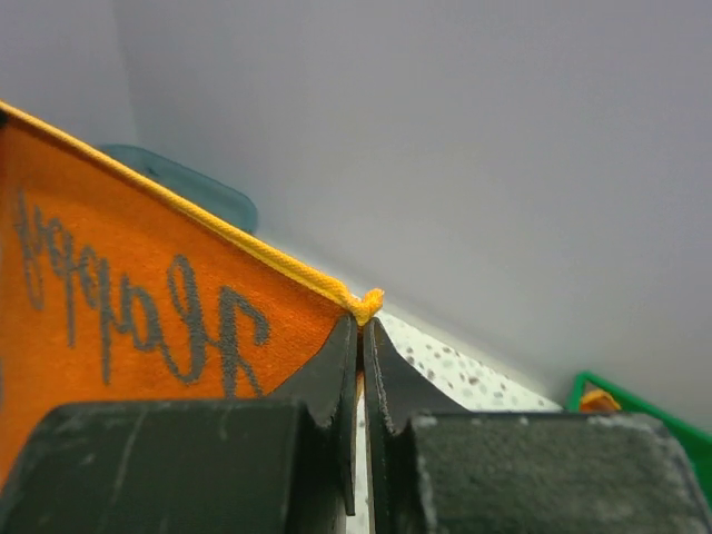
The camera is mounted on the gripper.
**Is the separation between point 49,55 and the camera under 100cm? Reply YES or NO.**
YES

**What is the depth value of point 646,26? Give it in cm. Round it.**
approximately 41cm

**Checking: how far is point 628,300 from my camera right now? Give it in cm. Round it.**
approximately 60cm

